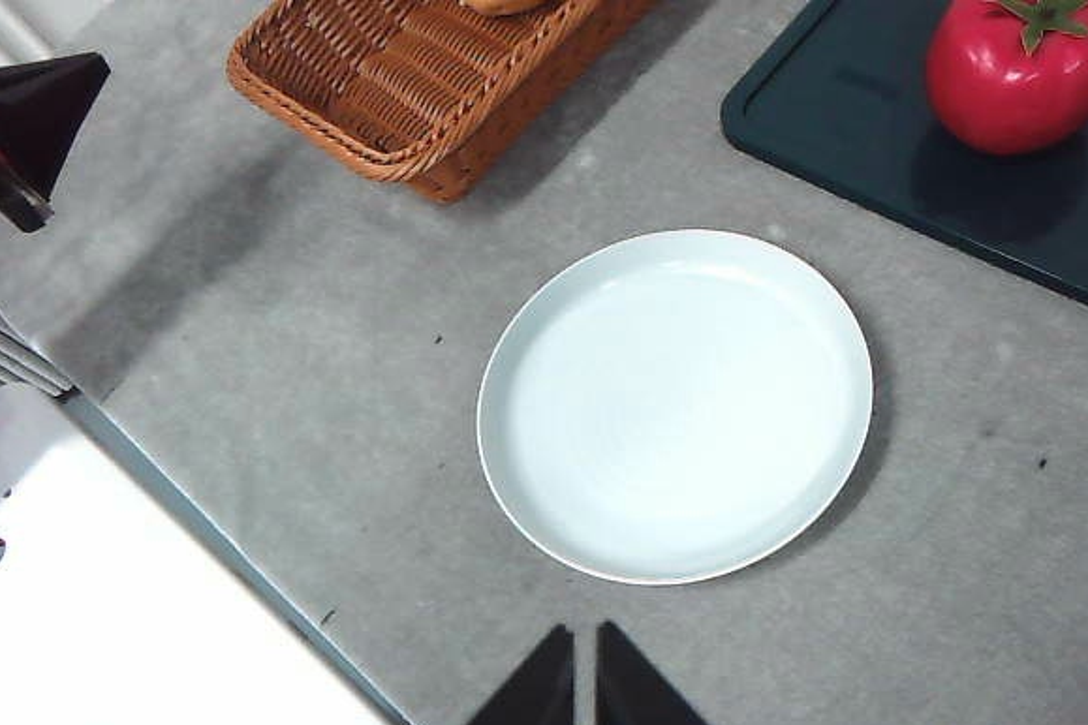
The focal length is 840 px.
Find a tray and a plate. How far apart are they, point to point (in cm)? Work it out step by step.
Tray: at (831, 107), depth: about 45.5 cm
Plate: at (675, 393), depth: about 41.0 cm
Difference across the image: about 17.9 cm
Depth difference = 45.5 - 41.0 = 4.5 cm
Straight-line distance = sqrt(difference across the image^2 + depth difference^2) = sqrt(17.9^2 + 4.5^2) = 18.5 cm
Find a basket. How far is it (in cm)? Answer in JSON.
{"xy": [412, 89], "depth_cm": 54.8}
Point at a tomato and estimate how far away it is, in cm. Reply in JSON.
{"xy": [1019, 70], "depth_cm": 36.5}
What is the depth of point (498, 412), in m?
0.424
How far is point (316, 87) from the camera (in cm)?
55.4
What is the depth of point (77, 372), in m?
0.528
